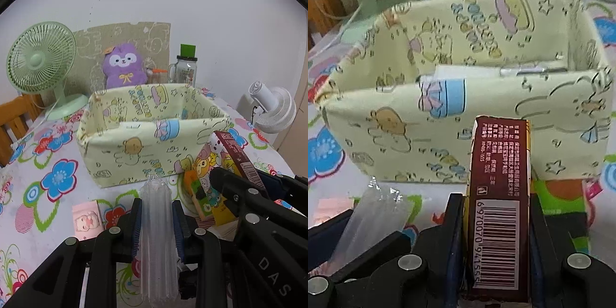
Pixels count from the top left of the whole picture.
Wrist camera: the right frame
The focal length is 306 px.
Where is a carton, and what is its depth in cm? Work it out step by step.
Location: (500, 223)
Endpoints: (465, 208), (529, 209)
Apparent span = √((529 - 465)² + (209 - 208)²) = 64 px
True span ≈ 2.1 cm
Distance = focal length × true span / apparent span = 306 × 2.1 / 64 = 10.0 cm
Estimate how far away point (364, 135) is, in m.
0.199
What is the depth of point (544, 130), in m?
0.181
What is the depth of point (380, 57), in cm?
26.5
